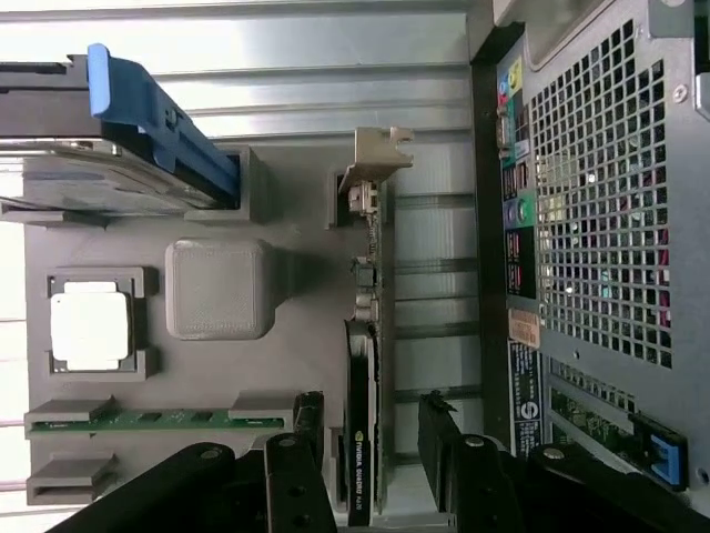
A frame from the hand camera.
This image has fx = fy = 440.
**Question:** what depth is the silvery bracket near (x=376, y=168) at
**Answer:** 14.8 centimetres

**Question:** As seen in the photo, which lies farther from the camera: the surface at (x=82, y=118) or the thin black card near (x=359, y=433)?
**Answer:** the thin black card near (x=359, y=433)

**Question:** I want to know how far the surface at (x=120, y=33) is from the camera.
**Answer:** 26.1 centimetres

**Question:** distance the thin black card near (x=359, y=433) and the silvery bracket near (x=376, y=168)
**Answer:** 11.2 centimetres

